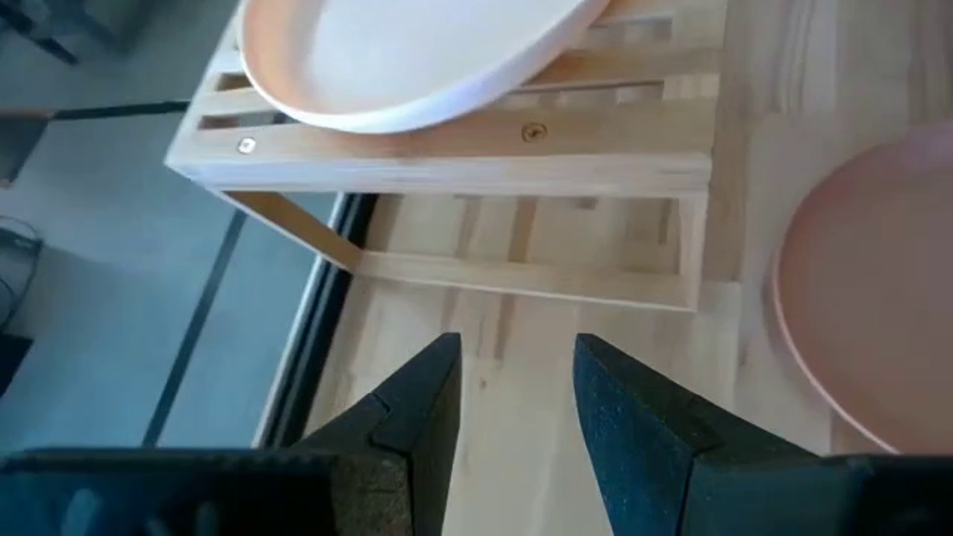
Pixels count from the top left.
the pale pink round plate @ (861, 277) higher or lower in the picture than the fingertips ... higher
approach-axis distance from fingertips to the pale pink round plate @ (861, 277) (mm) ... 146
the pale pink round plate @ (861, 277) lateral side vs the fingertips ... right
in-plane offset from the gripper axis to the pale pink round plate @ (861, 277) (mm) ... right: 196, down: 36
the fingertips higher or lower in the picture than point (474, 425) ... higher
